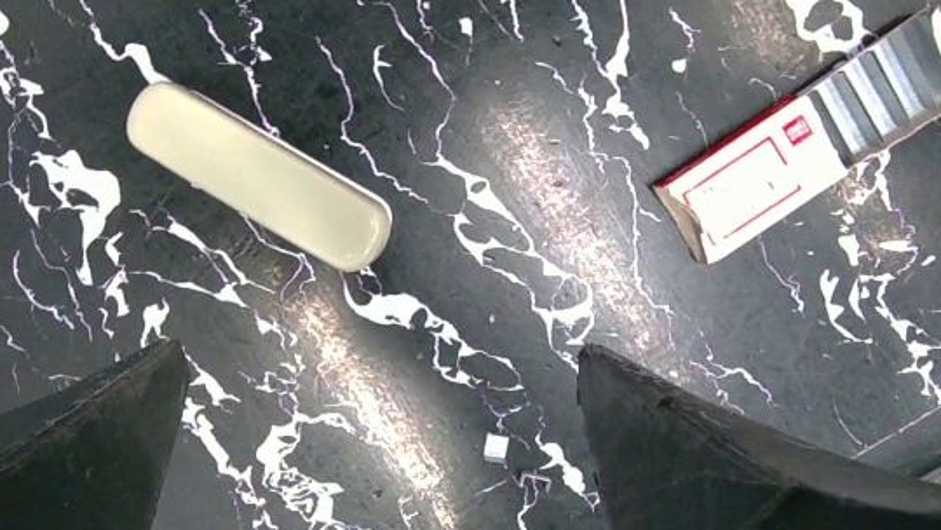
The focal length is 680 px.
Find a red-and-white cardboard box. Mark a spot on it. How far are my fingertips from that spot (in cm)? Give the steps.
Where the fingertips would meet: at (377, 356), depth ≈ 14.9 cm
Red-and-white cardboard box: at (779, 161), depth ≈ 27.6 cm
Ahead = object depth - fingertip depth = 27.6 - 14.9 = 12.7 cm
Right of the fingertips ≈ 16.3 cm
Down from the fingertips ≈ -6.3 cm
Straight-line distance = sqrt(ahead^2 + right^2 + down^2) = sqrt(12.7^2 + 16.3^2 + (-6.3)^2) = 21.6 cm
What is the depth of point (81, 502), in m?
0.100
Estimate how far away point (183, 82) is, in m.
0.281
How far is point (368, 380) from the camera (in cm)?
30.0
